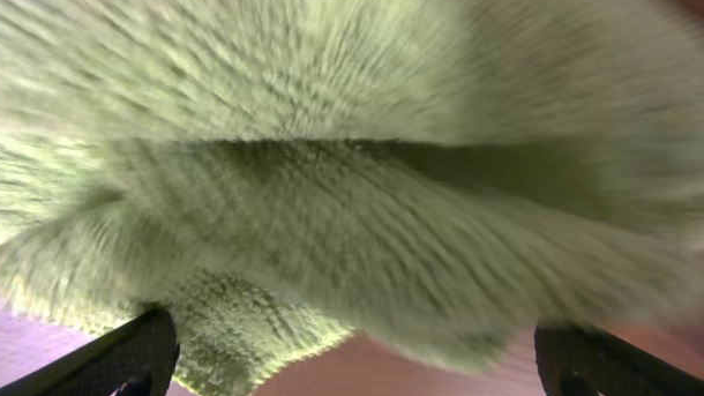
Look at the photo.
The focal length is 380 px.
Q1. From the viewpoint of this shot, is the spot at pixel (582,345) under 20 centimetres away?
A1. yes

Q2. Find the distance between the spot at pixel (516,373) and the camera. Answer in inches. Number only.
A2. 5.7

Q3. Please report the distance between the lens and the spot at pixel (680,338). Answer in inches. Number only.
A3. 5.9

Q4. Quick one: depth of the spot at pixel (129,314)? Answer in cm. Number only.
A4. 9.6

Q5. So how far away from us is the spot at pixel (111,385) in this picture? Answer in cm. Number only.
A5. 7.1

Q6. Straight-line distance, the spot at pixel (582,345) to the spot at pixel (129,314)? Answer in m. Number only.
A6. 0.107

